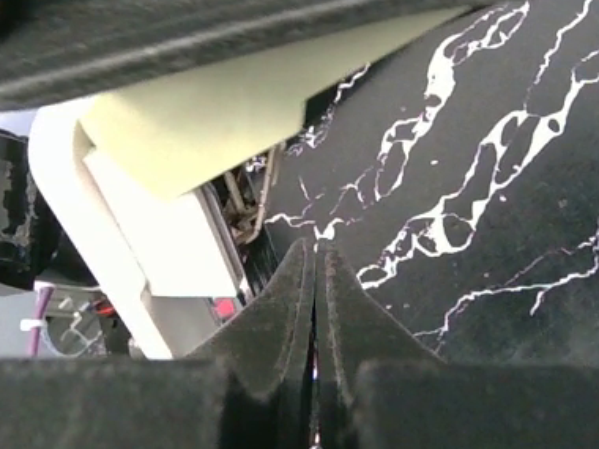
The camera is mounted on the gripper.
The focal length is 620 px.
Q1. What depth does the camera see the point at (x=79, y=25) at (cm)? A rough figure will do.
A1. 6 cm

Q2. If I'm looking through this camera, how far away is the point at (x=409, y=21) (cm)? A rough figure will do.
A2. 7 cm

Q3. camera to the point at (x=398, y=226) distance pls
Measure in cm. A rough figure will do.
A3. 30 cm

